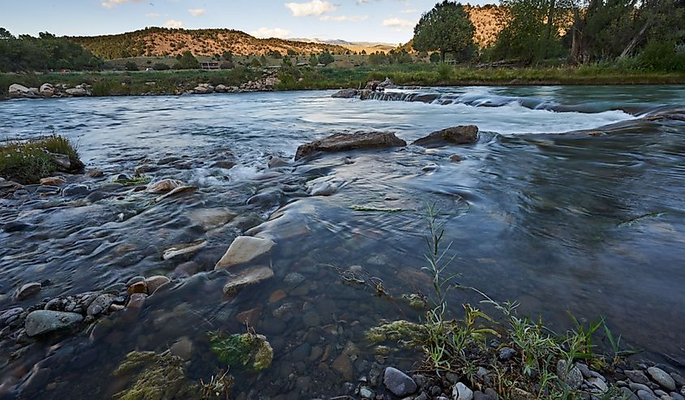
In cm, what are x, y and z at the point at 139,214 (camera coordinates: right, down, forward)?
(-221, 16, 369)

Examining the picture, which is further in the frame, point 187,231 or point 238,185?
point 238,185

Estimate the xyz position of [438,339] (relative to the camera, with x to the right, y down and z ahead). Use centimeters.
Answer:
(48, 71, 171)

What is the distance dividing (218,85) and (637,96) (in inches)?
1070

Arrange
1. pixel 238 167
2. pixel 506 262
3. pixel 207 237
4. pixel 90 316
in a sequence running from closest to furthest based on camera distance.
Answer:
pixel 90 316 < pixel 506 262 < pixel 207 237 < pixel 238 167

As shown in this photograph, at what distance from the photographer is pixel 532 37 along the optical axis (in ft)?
114

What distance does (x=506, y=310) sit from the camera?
188 cm

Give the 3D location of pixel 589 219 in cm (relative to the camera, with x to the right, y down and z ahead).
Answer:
(243, 19, 332)

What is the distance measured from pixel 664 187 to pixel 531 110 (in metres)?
9.54

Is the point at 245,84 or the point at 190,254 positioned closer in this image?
the point at 190,254

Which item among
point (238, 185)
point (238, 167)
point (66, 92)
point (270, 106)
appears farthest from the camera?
point (66, 92)

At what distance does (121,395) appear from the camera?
5.11ft

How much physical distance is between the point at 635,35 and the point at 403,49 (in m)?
51.7

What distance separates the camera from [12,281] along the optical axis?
246cm

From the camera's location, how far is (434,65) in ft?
128

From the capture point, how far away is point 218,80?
2908cm

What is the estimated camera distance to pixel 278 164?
5.96 metres

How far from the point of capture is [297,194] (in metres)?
4.39

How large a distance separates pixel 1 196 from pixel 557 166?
7.83m

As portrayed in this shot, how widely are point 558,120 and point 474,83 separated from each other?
1497 cm

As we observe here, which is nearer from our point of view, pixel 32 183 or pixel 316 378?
pixel 316 378

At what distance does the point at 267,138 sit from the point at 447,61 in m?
49.0

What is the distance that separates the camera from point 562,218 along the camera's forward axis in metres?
3.38
